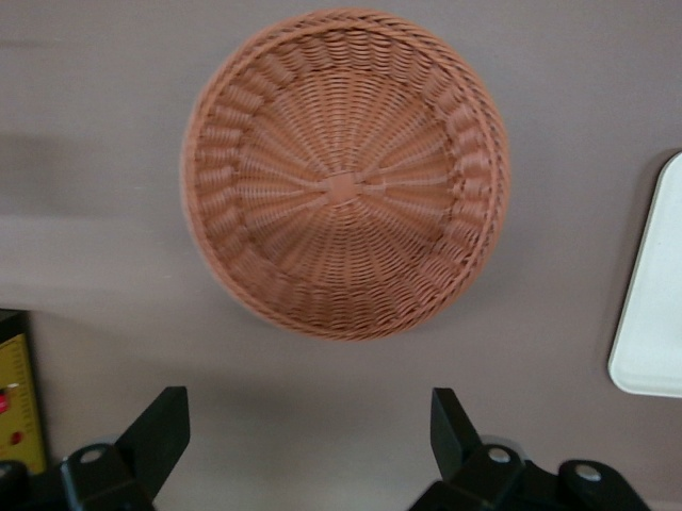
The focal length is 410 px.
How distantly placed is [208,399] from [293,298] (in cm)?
18.0

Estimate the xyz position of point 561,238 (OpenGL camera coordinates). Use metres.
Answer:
(0.223, 0.023, -0.423)

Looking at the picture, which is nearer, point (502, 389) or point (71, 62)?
point (71, 62)

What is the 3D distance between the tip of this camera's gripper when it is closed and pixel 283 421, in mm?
365

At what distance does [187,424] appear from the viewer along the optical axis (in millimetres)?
151

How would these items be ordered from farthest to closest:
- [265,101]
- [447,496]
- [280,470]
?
1. [280,470]
2. [265,101]
3. [447,496]

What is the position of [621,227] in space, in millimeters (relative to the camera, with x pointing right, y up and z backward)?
(282, 34, -417)

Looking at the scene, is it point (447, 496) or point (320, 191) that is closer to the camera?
point (447, 496)

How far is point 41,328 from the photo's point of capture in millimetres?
480

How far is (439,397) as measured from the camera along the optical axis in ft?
0.444

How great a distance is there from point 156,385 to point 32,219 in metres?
0.230

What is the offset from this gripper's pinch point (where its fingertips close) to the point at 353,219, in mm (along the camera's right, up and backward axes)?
(22, 94, -258)

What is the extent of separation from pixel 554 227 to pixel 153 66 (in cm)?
43.0

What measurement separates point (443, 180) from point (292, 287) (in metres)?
0.189

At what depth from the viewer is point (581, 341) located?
1.478 feet

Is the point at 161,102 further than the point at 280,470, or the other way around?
the point at 280,470

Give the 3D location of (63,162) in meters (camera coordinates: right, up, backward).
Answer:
(-0.293, 0.103, -0.429)

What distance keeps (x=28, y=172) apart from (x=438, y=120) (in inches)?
16.80

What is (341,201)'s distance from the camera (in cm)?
41.8

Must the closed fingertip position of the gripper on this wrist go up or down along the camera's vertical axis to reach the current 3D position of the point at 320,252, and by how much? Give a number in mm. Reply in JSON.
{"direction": "up", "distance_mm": 61}

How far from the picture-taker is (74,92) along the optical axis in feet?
1.346

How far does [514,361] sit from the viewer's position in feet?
1.511

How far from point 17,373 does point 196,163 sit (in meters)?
0.329

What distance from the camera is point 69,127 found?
16.51 inches

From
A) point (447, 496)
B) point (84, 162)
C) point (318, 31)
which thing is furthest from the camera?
point (84, 162)

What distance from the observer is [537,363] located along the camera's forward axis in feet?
1.509

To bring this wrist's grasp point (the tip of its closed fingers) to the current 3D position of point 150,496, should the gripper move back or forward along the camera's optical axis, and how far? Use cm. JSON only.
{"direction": "back", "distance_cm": 4.4}
